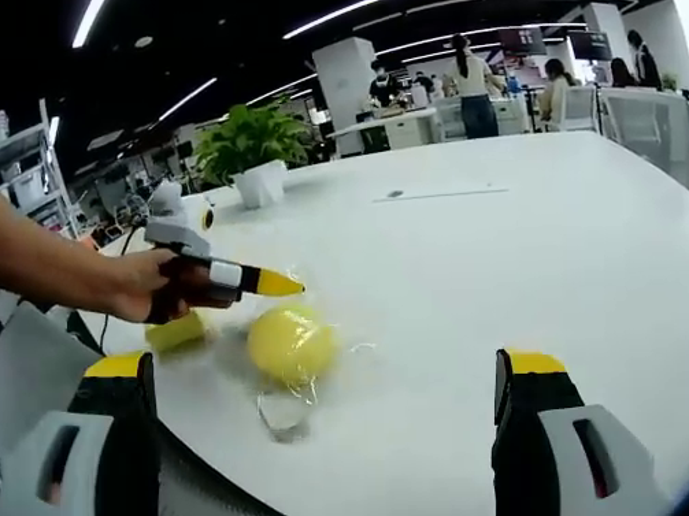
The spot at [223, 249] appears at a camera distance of 63cm.
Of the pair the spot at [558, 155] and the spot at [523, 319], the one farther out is the spot at [558, 155].
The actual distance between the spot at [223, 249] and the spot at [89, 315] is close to 40cm.
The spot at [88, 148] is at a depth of 385cm.
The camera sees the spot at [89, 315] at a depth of 48cm.
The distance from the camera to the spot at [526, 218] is 39cm.
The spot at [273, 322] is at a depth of 25cm.
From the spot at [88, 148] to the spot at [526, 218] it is 686cm.
